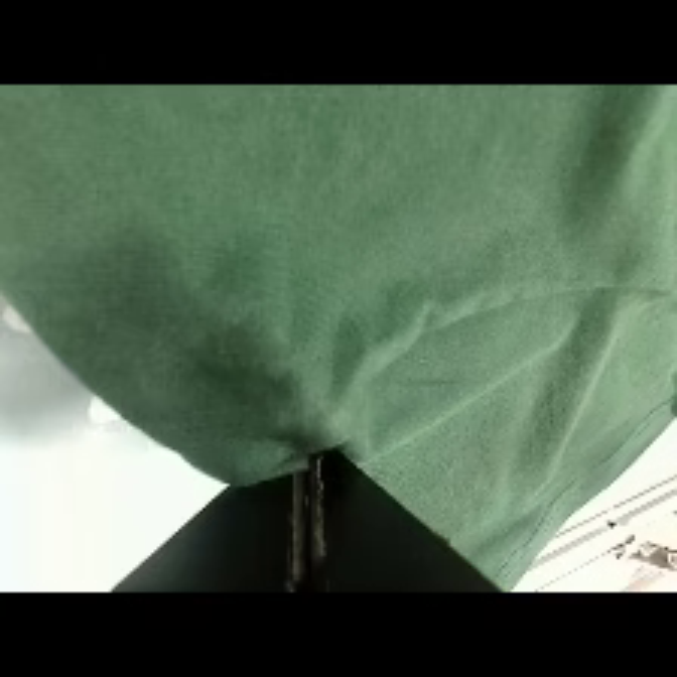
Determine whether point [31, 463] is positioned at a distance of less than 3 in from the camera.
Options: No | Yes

No

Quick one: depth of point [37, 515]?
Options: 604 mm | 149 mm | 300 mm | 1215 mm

149 mm

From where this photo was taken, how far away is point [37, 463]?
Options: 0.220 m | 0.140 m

0.140 m

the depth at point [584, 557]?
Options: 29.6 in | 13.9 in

13.9 in

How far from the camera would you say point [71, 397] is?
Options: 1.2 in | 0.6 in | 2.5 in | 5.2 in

5.2 in

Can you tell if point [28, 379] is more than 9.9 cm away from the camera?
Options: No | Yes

Yes

